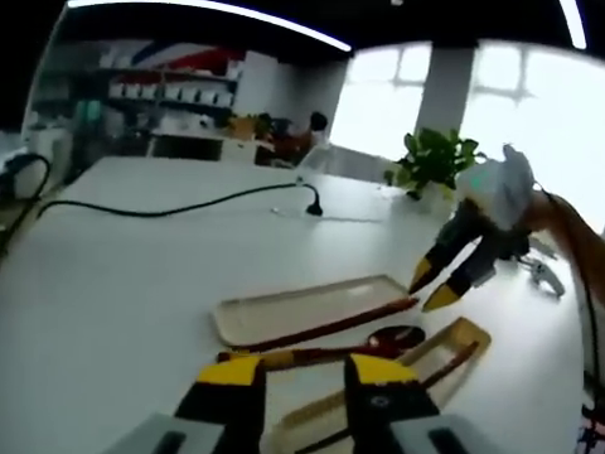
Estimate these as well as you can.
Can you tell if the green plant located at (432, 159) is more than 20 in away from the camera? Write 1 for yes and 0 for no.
1
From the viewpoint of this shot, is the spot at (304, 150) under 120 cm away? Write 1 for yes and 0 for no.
0
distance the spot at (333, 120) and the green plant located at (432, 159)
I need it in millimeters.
About 3469 mm, straight-line.
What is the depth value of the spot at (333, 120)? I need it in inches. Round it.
Looks like 159 in.
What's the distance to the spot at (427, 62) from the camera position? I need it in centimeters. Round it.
Approximately 243 cm.
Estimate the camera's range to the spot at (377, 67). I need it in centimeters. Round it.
Roughly 320 cm.
